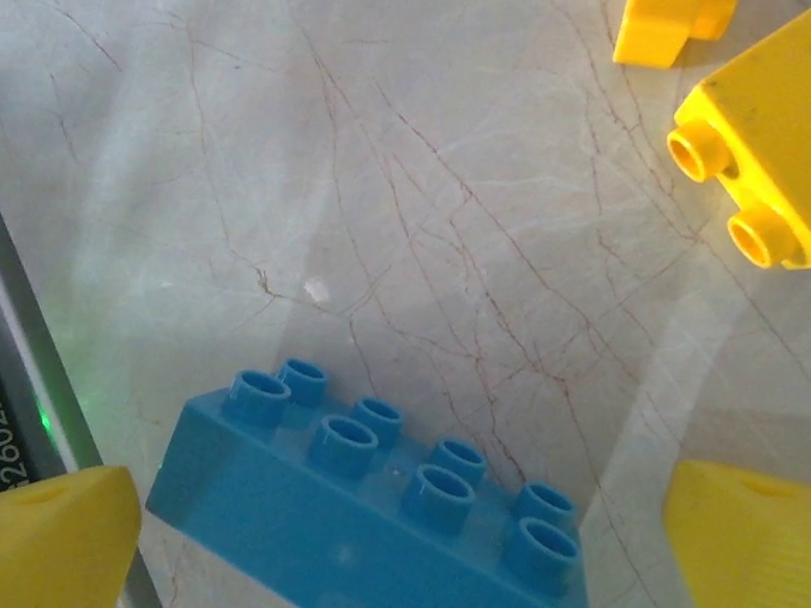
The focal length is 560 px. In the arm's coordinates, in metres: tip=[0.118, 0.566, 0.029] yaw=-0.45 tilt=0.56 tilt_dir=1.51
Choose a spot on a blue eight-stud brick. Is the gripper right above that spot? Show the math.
Blue eight-stud brick: pixel (371, 515)
Where the gripper would land: (401, 493)
Gap right in the picture ~ 0.000 m
Gap up in the picture ~ 0.002 m
Picture right, in the arm's axes = (cos(yaw), sin(yaw)) = (cos(-0.45), sin(-0.45)) = (0.900, -0.435)
Picture up, in the arm's axes = (-sin(yaw), cos(yaw)) = (0.435, 0.900)
Move = gap right * picture right + gap up * picture up = 0.000 * (0.900, -0.435) + 0.002 * (0.435, 0.900) = (0.001, 0.002) m
Target = tip + move = (0.118, 0.566) + (0.001, 0.002) = (0.119, 0.568) m
Length of the move = sqrt(0.001**2 + 0.002**2) = 0.002 m
Lined up (within 0.02 m)? 0.002 < 0.02, so yes
